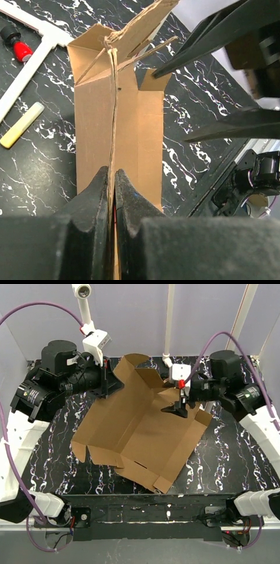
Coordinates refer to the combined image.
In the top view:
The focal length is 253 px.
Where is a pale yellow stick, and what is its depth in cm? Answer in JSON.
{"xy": [22, 124], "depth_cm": 52.0}
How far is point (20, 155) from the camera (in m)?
0.52
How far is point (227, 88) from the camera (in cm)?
73.9
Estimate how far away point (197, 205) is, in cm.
60.6
